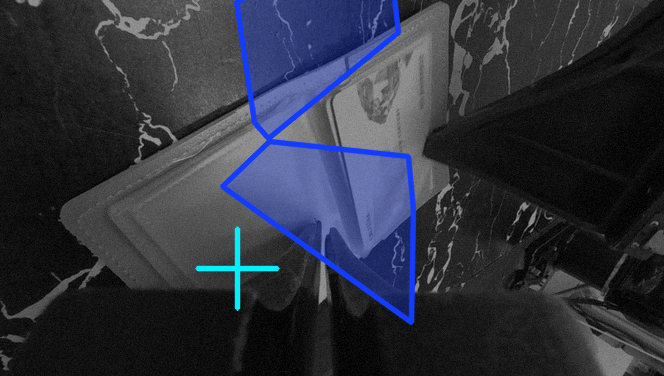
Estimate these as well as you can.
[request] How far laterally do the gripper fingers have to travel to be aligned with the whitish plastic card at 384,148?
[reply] 0.03 m to the right
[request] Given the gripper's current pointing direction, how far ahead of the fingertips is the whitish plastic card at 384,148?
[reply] around 0.03 m
